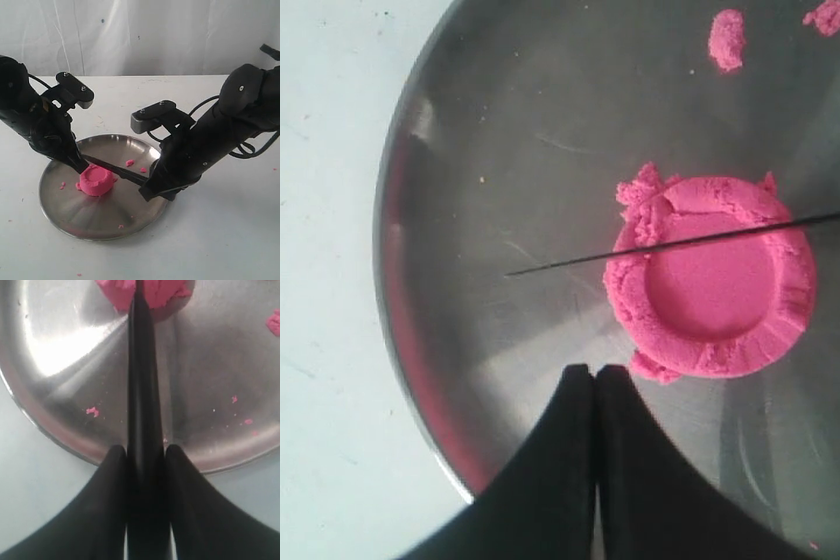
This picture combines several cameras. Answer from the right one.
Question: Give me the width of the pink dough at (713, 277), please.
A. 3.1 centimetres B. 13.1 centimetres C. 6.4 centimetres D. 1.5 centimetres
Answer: C. 6.4 centimetres

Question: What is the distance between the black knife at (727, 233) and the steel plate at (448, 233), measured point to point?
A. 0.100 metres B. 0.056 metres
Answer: A. 0.100 metres

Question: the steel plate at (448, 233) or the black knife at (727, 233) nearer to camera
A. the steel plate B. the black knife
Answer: B. the black knife

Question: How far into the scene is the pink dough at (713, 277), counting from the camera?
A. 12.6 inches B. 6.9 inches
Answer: B. 6.9 inches

